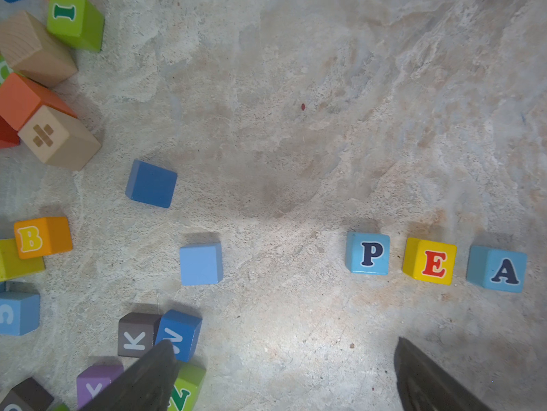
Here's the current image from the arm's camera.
Prompt: How far does the blue block at (152, 182) sit from the gripper fingertips?
Response: 15.7 cm.

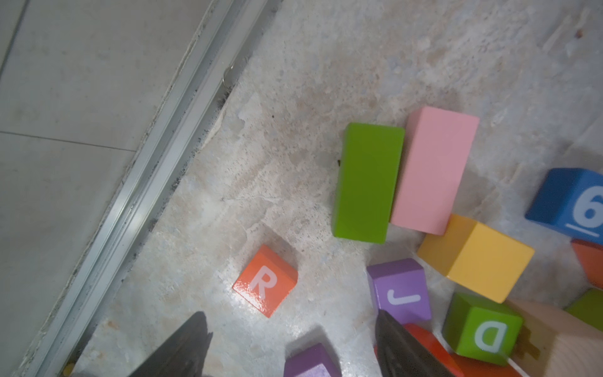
Prompt: How far does the block at (371, 153) sit from the gripper fingertips?
Response: 8.5 cm.

